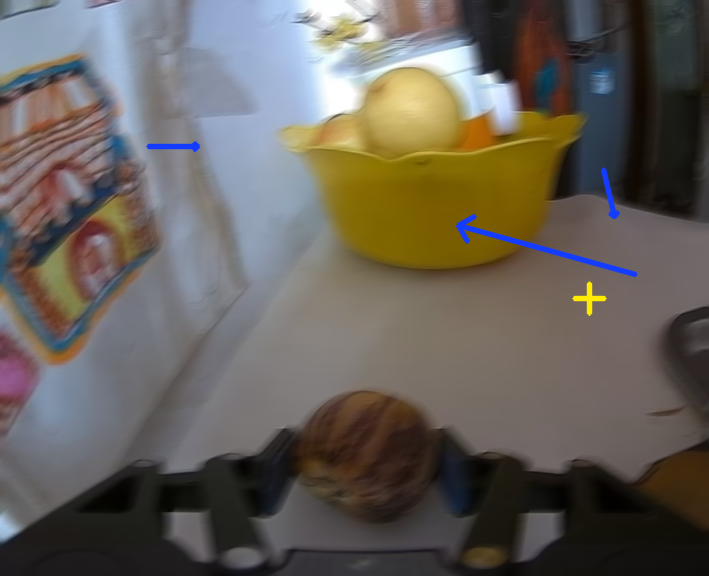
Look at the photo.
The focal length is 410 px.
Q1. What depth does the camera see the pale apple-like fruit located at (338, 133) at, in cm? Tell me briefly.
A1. Approximately 23.3 cm.

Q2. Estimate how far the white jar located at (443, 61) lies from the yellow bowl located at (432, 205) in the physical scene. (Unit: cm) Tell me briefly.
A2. Best guess: 9.2 cm.

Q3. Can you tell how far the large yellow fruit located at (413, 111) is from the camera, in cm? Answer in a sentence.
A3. The camera is 18.6 cm from the large yellow fruit located at (413, 111).

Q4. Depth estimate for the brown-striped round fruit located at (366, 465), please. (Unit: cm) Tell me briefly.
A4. Looks like 11.7 cm.

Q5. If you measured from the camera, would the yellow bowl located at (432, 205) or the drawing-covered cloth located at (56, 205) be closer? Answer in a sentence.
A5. It's the drawing-covered cloth.

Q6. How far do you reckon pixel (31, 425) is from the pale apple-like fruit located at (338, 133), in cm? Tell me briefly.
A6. Roughly 21.3 cm.

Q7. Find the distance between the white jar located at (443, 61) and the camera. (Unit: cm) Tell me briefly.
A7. 21.7 cm.

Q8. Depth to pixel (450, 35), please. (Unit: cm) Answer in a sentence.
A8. The depth is 22.3 cm.

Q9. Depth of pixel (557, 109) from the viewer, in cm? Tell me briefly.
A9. Roughly 89.4 cm from the viewpoint.

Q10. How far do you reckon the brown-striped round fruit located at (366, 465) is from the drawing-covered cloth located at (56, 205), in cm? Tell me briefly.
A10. About 14.0 cm apart.

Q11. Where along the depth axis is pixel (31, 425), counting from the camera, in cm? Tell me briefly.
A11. Close to 9.8 cm.

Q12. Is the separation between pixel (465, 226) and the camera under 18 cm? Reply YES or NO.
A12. NO.

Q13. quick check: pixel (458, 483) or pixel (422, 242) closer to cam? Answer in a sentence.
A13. That would be pixel (458, 483).

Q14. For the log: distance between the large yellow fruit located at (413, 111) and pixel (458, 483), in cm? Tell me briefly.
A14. roughly 16.4 cm

